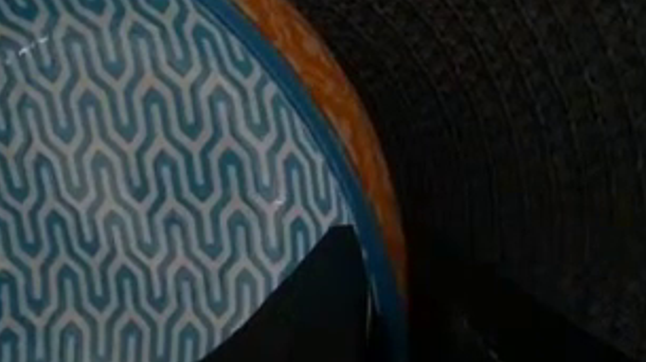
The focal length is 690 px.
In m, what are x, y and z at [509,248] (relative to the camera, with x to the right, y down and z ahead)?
(0.034, 0.012, 0.125)

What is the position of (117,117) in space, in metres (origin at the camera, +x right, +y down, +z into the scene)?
(-0.038, -0.012, 0.127)

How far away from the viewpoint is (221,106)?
122mm

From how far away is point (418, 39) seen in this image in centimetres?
12.7

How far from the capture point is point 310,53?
0.301ft

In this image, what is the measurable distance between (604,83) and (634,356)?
48 mm

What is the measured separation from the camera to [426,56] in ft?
0.42

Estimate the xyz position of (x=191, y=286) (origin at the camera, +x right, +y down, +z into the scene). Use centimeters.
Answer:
(-2.5, 2.0, 13.2)

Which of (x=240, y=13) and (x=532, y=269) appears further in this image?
(x=532, y=269)

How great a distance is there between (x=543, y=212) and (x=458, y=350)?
0.05 m

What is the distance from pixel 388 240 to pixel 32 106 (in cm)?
7.9

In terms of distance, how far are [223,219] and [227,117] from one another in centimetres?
1.9

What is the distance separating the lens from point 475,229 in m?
0.13

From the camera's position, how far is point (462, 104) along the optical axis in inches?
4.95

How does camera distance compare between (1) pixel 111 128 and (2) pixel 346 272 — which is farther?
(1) pixel 111 128

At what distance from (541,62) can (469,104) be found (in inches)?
0.58

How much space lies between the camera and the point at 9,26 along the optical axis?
122 mm

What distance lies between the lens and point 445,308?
0.265 ft

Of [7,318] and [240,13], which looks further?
[7,318]

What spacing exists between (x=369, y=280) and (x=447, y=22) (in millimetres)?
60

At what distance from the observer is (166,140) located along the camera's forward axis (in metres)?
0.13
